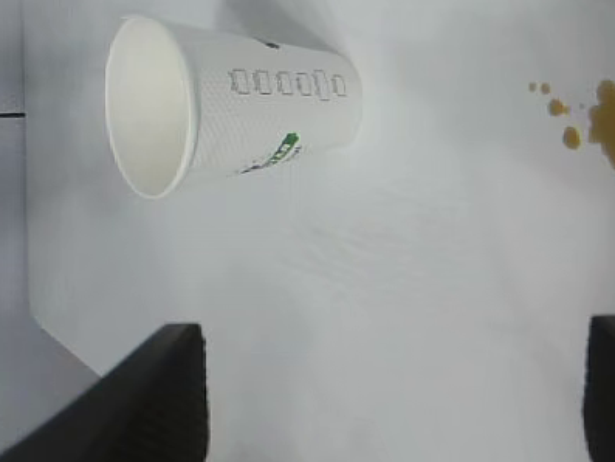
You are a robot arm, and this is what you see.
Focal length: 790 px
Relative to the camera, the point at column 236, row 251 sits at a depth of 50.3 centimetres.
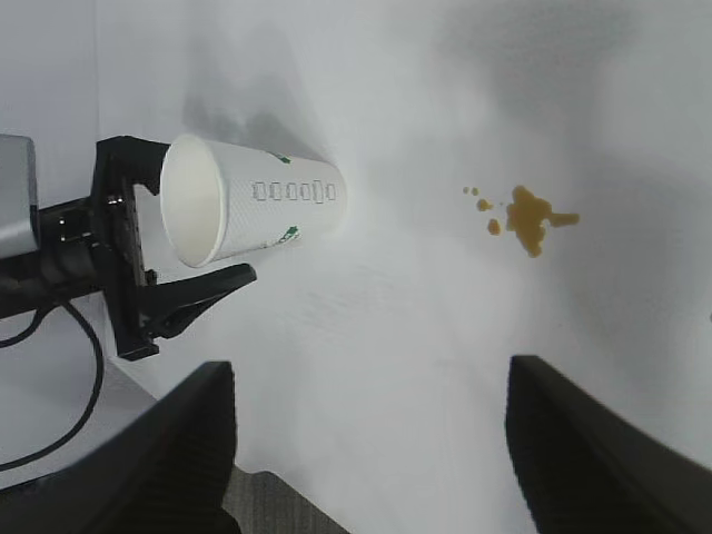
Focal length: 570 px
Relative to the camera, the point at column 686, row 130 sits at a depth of 25.2 centimetres.
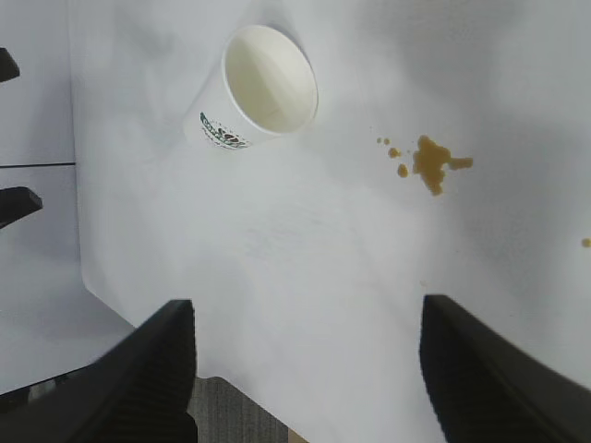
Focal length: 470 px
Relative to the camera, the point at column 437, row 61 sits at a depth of 29.7 centimetres.
